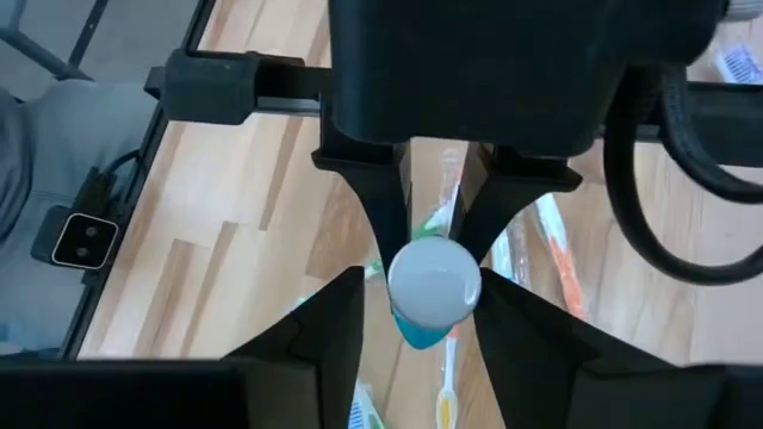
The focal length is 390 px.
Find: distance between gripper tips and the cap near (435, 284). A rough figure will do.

0.02 m.

